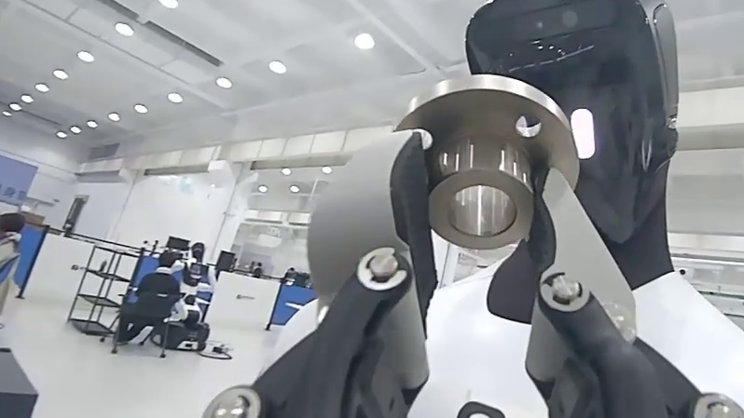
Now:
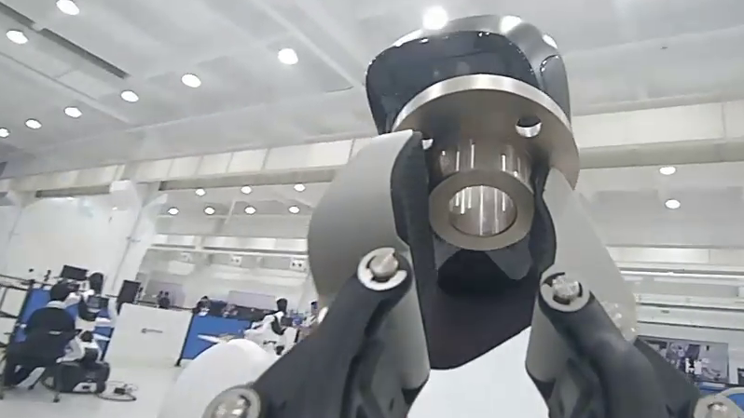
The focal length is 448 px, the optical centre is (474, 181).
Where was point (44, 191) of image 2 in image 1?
[151, 169]
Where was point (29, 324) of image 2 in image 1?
[140, 287]
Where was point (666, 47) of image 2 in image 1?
out of view
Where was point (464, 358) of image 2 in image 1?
hidden
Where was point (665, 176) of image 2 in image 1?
out of view
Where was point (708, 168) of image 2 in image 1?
out of view
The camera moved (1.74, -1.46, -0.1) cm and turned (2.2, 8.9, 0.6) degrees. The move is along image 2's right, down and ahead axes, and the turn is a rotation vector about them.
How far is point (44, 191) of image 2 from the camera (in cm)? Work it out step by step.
In image 1: (151, 169)
Lens distortion: too large to triangulate
Depth ≈ 612.8 cm
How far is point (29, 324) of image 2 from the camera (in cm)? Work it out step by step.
In image 1: (140, 287)
Lens distortion: too large to triangulate
Depth ≈ 375.1 cm
